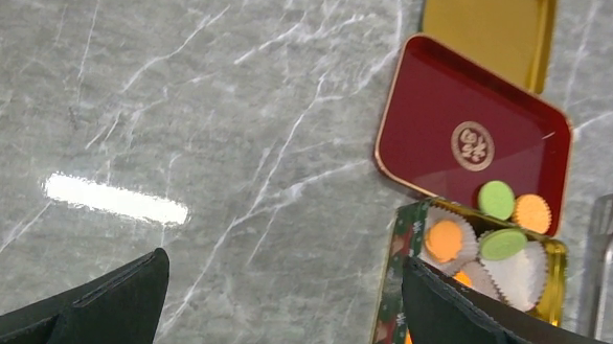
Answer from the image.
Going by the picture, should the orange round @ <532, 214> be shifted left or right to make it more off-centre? right
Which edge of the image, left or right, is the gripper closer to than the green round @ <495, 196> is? left
